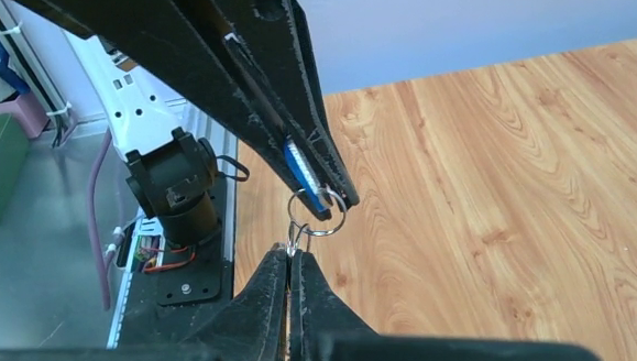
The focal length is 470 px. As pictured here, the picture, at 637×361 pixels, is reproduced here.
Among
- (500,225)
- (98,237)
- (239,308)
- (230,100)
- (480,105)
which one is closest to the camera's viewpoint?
(239,308)

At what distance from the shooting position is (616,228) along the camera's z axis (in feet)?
1.628

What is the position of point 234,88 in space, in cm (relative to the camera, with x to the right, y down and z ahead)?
(-2.3, -2.5, 13.1)

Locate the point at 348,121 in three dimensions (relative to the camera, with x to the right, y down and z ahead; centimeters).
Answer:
(4.1, -8.4, 68.8)

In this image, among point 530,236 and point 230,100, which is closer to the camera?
point 230,100

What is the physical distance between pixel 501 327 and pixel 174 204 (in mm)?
333

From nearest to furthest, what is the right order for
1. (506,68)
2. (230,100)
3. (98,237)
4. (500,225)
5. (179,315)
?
1. (230,100)
2. (179,315)
3. (500,225)
4. (98,237)
5. (506,68)

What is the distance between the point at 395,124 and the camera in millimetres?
667

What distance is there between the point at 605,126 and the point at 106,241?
0.639 metres

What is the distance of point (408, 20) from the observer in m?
0.729

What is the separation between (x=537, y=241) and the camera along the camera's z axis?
0.496 metres

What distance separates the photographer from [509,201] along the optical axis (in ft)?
1.773

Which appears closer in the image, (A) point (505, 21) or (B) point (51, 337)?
(B) point (51, 337)

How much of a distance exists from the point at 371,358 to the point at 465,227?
514mm

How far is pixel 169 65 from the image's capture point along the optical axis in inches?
4.74

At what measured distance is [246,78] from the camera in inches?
5.20

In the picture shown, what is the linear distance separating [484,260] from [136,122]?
36.6 centimetres

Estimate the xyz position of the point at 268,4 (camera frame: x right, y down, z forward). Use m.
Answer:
(-0.013, -0.044, 0.121)

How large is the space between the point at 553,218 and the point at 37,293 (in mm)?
586

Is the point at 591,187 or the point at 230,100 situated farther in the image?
the point at 591,187

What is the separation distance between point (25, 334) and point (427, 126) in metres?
0.553

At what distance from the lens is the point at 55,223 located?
0.608 metres

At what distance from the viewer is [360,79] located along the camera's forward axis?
780mm
